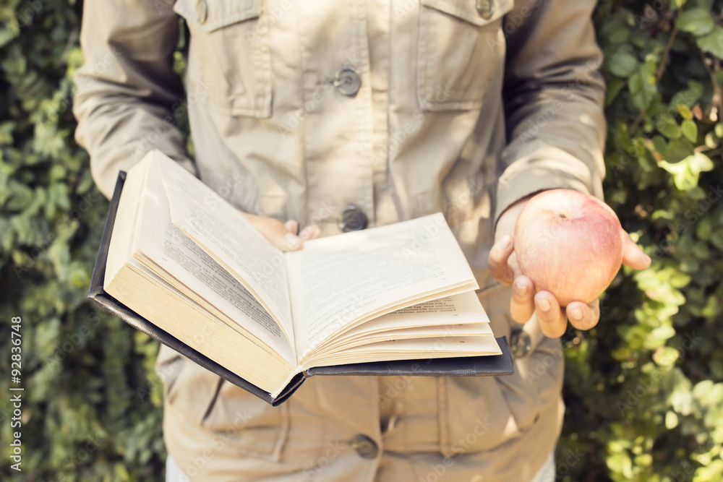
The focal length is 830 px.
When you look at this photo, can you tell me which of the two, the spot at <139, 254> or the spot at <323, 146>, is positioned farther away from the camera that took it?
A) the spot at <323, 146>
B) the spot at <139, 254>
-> A
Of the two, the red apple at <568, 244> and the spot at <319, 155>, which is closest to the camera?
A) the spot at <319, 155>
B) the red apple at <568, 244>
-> B
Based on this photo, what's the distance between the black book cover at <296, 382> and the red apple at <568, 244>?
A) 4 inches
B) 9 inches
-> B
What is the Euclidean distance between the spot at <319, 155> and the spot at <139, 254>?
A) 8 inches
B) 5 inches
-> A
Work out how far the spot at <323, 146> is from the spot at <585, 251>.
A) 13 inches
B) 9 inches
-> B
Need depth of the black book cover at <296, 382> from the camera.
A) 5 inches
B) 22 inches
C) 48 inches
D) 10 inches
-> B
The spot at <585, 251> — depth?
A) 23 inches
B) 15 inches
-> A
